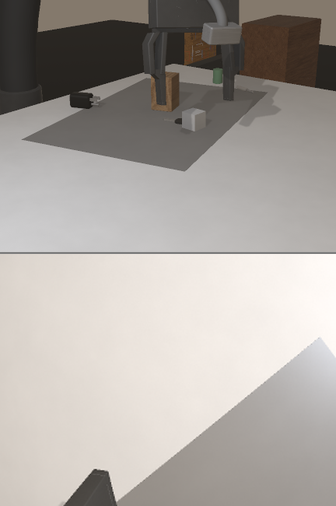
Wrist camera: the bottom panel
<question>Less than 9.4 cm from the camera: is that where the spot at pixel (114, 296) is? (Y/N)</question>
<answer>N</answer>
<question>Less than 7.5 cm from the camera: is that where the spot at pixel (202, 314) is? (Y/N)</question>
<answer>N</answer>
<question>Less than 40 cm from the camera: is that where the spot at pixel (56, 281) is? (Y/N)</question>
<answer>Y</answer>
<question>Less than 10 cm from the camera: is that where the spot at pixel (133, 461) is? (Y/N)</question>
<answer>N</answer>
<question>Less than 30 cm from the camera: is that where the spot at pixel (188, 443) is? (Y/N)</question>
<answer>Y</answer>
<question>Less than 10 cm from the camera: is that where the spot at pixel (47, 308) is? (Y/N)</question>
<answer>N</answer>
